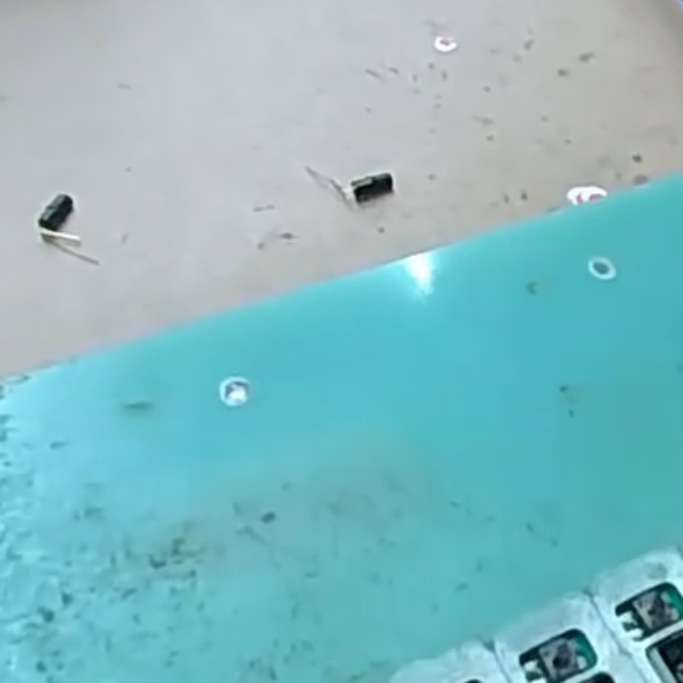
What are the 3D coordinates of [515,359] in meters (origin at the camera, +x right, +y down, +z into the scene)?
(0.029, 0.003, 0.179)

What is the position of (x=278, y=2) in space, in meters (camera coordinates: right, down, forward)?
(-0.017, -0.091, 0.284)

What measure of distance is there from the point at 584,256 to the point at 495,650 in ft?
0.248

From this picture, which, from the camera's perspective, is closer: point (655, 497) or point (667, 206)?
point (655, 497)

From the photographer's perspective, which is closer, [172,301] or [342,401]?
[342,401]

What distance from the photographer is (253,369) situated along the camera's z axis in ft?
0.566

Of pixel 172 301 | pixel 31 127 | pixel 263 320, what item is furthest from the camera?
pixel 31 127

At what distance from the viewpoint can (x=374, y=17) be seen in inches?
10.83

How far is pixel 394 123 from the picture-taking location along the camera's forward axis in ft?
0.835

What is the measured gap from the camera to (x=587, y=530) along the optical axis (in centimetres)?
16.1

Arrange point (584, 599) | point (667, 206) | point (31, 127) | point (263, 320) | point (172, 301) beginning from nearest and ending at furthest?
point (584, 599) < point (263, 320) < point (667, 206) < point (172, 301) < point (31, 127)

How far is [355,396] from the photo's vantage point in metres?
0.172

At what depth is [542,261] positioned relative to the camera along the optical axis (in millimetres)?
191

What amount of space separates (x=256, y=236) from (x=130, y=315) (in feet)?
0.104

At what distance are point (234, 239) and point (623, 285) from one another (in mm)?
88

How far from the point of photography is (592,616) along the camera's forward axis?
0.508 ft

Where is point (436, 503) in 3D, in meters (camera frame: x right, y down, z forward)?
(0.014, 0.024, 0.162)

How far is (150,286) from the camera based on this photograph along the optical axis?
230 mm

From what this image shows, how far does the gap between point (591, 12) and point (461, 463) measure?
0.517 ft

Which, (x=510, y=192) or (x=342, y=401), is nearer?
(x=342, y=401)

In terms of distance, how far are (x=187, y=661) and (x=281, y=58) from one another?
0.169m

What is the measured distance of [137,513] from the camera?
15.7 cm
